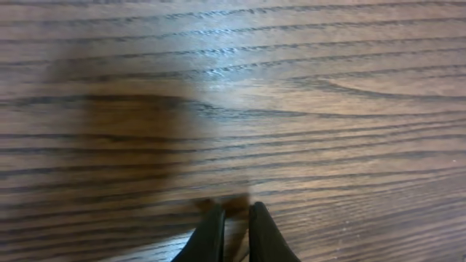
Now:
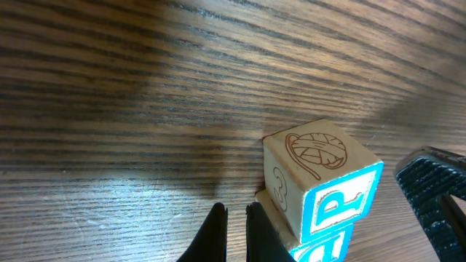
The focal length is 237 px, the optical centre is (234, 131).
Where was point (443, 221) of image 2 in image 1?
out of view
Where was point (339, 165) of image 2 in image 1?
out of view
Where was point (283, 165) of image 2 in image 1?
out of view
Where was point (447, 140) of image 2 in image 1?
[434, 218]
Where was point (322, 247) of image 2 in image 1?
out of view
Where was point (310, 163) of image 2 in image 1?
out of view
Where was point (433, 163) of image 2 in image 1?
out of view
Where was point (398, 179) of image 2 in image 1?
out of view
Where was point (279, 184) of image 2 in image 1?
out of view
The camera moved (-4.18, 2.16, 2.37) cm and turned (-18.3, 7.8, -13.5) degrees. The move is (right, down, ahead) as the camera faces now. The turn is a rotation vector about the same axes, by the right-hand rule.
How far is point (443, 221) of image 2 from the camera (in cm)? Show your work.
Match in image 1: out of view, so can't triangulate
Depth ≈ 8.4 cm
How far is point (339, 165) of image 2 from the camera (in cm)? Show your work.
Match in image 1: out of view, so can't triangulate
Depth ≈ 7.6 cm
